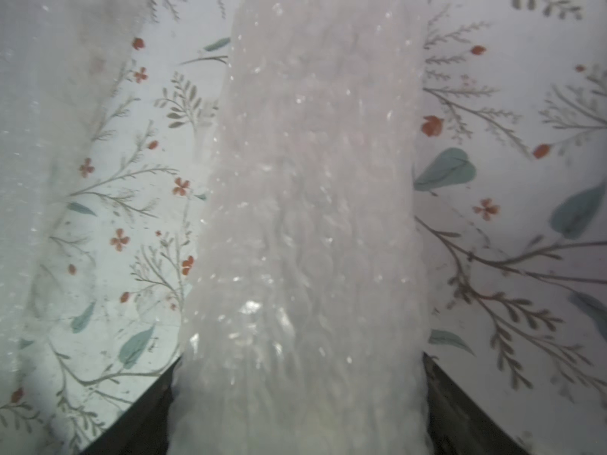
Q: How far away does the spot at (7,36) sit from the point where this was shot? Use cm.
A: 22.6 centimeters
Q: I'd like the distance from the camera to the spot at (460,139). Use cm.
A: 13.5 centimeters
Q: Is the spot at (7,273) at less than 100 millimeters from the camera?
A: no
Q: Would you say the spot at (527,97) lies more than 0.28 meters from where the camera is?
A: no
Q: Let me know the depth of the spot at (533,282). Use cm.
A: 12.0 centimeters
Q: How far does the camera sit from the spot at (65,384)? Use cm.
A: 16.7 centimeters
